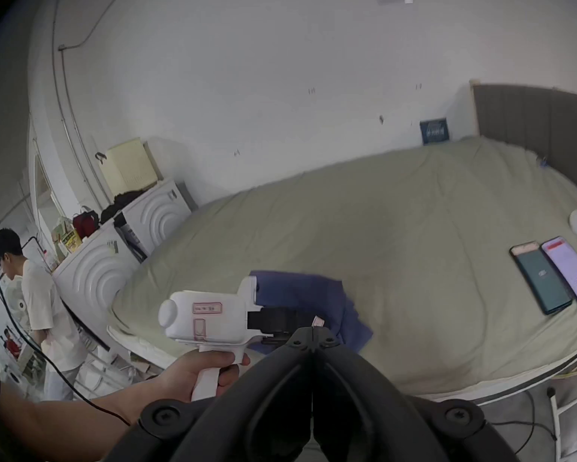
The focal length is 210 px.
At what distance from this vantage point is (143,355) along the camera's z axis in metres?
0.531

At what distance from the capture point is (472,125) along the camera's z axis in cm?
84.1

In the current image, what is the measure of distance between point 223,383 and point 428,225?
0.508 metres

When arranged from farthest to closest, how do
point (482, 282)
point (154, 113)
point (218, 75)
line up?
1. point (154, 113)
2. point (218, 75)
3. point (482, 282)

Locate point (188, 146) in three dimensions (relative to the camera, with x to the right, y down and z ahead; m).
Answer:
(-0.807, -0.671, 1.505)

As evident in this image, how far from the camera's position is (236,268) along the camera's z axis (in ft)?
2.009

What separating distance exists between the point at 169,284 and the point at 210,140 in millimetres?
1129

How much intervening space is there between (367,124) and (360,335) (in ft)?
3.854

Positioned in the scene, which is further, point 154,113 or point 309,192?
point 154,113

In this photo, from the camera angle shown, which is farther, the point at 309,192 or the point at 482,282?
the point at 309,192

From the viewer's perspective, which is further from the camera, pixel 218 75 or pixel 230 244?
pixel 218 75

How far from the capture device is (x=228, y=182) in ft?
5.196

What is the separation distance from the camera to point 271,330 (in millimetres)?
247

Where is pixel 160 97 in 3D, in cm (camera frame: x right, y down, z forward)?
(-106.3, -107.7, 131.2)

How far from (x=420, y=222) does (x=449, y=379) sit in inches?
14.23

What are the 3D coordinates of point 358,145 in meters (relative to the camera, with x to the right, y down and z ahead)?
(0.409, -0.521, 1.171)

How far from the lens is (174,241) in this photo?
3.670 feet

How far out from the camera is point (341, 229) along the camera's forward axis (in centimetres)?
56.0

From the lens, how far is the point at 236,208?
3.735ft

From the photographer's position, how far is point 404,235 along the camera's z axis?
0.437 metres

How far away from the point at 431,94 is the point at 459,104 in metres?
0.187

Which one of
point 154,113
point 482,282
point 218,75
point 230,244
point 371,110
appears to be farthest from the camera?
point 154,113

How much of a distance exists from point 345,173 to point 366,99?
513 millimetres
